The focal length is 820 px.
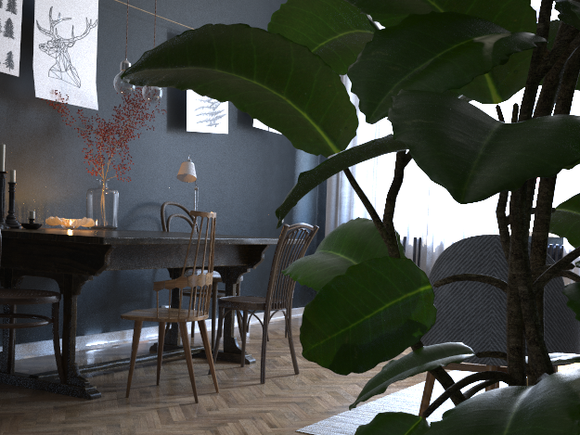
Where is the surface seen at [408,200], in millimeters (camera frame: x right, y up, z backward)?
(978, 137, -6740)

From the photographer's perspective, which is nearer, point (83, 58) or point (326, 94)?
point (326, 94)

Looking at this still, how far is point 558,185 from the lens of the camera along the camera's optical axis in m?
6.43

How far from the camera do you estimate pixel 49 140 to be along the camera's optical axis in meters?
4.77

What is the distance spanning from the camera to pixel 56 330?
3.72m

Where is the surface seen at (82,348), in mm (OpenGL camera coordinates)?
(-1236, -782, -4957)

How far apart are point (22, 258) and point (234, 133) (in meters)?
2.64

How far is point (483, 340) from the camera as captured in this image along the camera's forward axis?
280 centimetres

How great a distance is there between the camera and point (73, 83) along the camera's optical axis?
4.77 metres

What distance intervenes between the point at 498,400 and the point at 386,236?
314mm

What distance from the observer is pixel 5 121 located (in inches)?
178

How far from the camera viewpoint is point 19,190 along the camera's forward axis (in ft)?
15.1

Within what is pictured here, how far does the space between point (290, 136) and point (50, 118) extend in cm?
418

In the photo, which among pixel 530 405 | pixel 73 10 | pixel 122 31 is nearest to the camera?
pixel 530 405

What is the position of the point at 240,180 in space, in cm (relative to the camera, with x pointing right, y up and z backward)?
(-37, 28, -635)

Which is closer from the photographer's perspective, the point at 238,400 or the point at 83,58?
the point at 238,400

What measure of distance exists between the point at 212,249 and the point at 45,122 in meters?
1.53

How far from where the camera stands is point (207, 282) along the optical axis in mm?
3755

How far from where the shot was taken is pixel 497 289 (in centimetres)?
278

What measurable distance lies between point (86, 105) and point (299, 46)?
429 centimetres

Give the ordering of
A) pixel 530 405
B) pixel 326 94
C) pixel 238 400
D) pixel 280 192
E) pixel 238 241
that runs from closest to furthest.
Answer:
pixel 530 405 < pixel 326 94 < pixel 238 400 < pixel 238 241 < pixel 280 192

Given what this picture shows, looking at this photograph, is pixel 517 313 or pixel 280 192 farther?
pixel 280 192

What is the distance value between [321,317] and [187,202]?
16.8 ft
